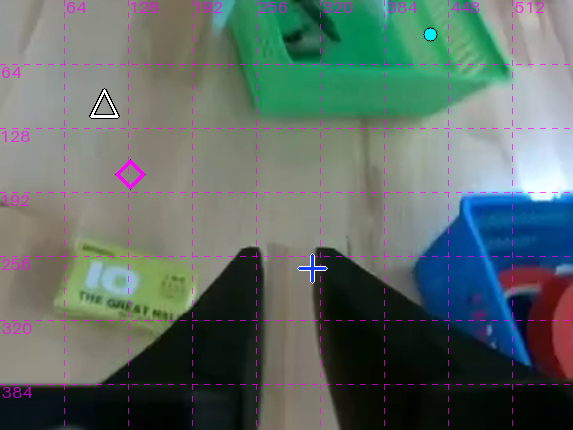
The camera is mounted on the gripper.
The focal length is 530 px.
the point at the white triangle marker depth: 24.9 cm
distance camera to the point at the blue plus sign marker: 26.1 cm
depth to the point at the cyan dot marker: 34.3 cm
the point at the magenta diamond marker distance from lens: 23.9 cm
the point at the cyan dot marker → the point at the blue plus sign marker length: 18.3 cm
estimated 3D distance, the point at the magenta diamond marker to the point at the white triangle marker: 4.0 cm
